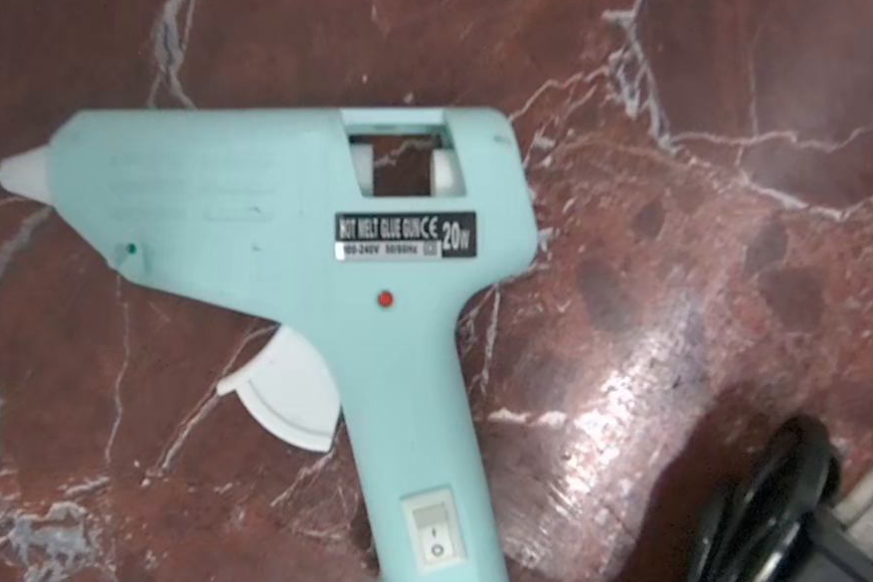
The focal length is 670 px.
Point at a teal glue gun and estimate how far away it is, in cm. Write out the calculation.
Position in the image: (226, 208)
Opposite edges: (250, 410), (527, 190)
Size in pixels = √((527 - 250)² + (410 - 190)²) = 354 px
Physical size ≈ 7.2 cm
Depth = focal length · physical size / size in pixels = 670 · 7.2 / 354 = 13.6 cm
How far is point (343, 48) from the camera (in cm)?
15.5
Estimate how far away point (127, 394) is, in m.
0.16
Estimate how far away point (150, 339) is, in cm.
16.3
